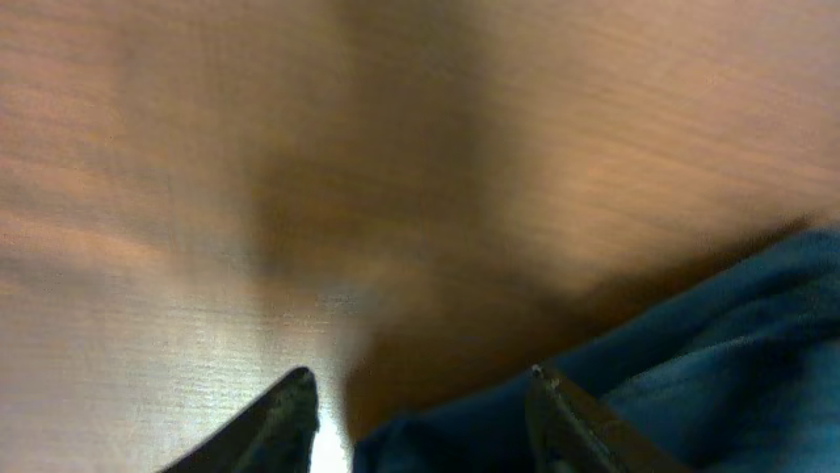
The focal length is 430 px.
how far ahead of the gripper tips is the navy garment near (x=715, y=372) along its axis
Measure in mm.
43 millimetres
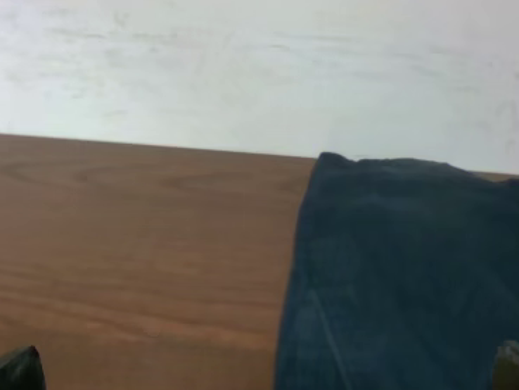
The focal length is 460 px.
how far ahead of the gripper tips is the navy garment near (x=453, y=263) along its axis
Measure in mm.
258 millimetres
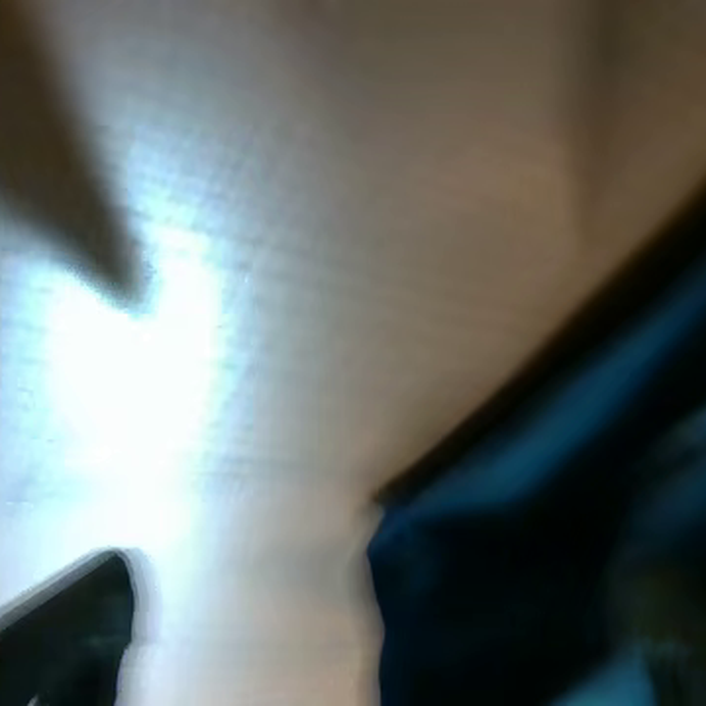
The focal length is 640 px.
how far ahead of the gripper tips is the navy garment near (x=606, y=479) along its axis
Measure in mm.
50 millimetres
